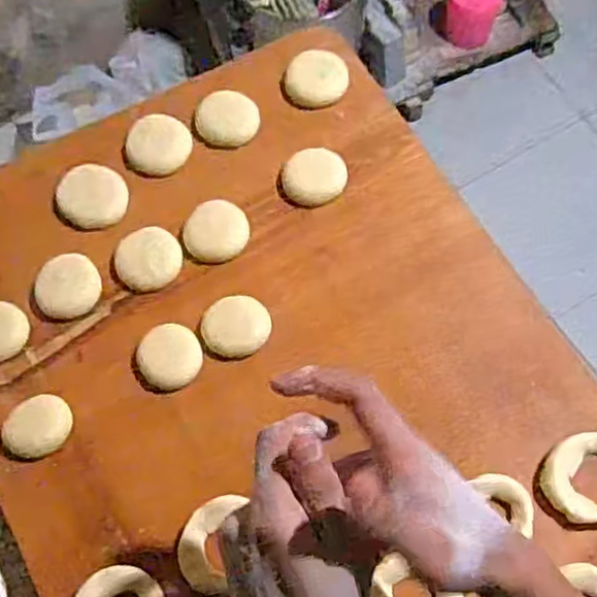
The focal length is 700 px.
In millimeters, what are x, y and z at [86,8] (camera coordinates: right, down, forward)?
(-482, -641, 1827)

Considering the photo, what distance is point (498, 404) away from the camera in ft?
1.675

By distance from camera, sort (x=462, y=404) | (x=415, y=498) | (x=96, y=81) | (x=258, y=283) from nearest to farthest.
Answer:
(x=415, y=498), (x=462, y=404), (x=258, y=283), (x=96, y=81)

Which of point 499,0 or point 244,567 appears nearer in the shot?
point 244,567

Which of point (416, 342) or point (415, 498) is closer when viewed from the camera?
point (415, 498)

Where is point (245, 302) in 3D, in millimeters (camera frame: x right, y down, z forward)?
(-40, 7, 563)

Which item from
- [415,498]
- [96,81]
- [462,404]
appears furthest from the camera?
[96,81]

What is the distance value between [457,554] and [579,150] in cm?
169.6

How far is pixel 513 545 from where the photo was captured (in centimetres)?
34.0

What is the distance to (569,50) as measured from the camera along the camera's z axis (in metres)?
1.945

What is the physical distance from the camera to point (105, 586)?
0.463 meters

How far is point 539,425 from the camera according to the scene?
49.9 cm

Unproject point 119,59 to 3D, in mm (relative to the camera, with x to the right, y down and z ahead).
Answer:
(-428, -555, 1893)

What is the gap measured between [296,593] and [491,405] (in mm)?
252

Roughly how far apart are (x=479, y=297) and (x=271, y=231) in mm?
179

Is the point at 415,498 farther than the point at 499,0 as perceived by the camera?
No

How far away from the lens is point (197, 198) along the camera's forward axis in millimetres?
614

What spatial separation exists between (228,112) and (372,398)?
376 millimetres

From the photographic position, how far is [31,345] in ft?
1.872

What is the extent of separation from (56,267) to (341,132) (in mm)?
263

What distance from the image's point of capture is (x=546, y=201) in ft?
6.119

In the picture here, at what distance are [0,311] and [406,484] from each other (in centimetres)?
38.7

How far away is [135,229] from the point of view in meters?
0.603
